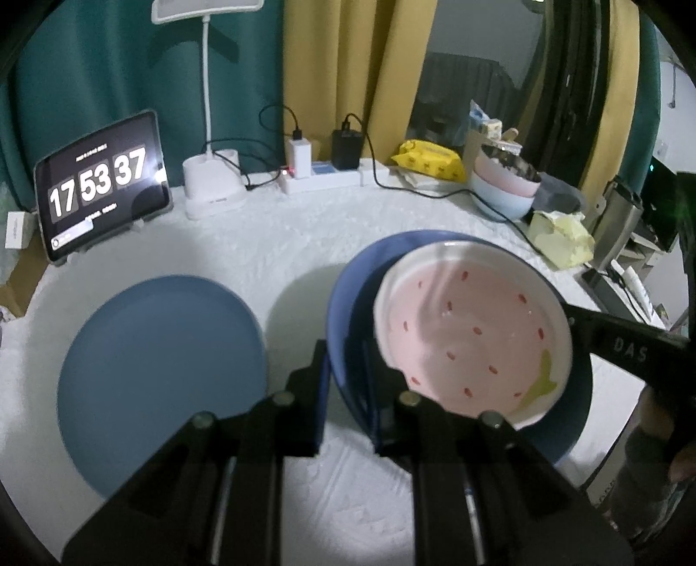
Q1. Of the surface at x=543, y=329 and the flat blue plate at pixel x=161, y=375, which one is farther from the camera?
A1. flat blue plate at pixel x=161, y=375

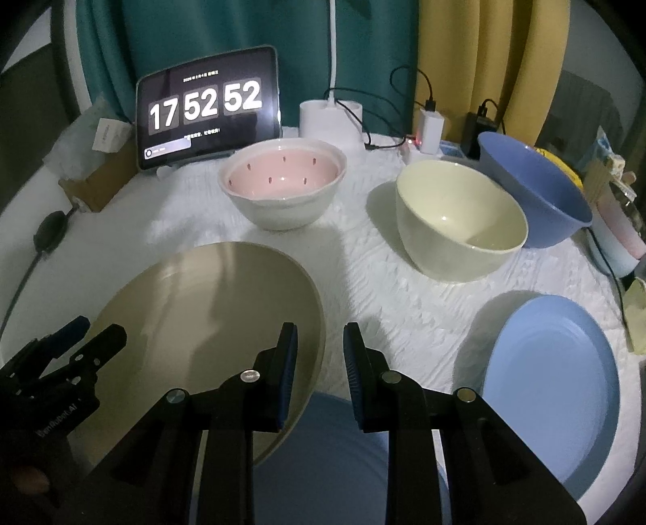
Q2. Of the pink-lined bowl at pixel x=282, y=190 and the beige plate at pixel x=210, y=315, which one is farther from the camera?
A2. pink-lined bowl

